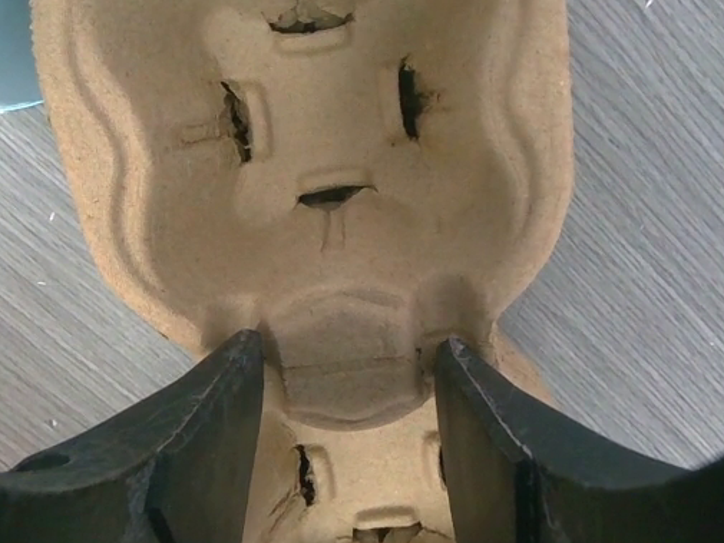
### Which one is closer up, pixel column 610, row 507 or pixel column 304, row 70? Reply in plain English.
Between pixel column 610, row 507 and pixel column 304, row 70, the lens is nearest to pixel column 610, row 507.

### Are the camera and pixel column 519, row 268 less than 0.2m apart?
yes

### From the camera, how far is pixel column 585, row 294? Give it in meters. Reply in plain English.
Pixel column 585, row 294 has a depth from the camera of 0.22m.

### Camera distance of pixel column 614, row 123? Give it in meters. Reply in plain English.
The camera's distance to pixel column 614, row 123 comes out to 0.21m.

